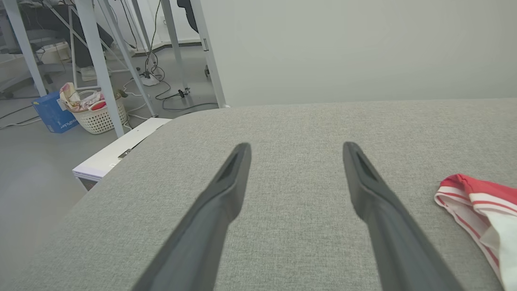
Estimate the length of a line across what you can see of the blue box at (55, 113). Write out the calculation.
Actual span ≈ 21.6 cm
Opposite edges: (44, 96), (66, 130)
Span in pixels = √((66 - 44)² + (130 - 96)²) = 40 px
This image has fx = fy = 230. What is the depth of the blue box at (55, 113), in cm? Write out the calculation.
Distance = focal length × actual span / span in pixels = 230 × 21.6 / 40 = 124.2 cm
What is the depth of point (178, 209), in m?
0.267
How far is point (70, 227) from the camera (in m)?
0.268
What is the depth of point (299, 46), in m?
0.639
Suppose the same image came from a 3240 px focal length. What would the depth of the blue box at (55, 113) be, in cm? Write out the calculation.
Distance = focal length × actual span / span in pixels = 3240 × 21.6 / 40 = 1749.6 cm
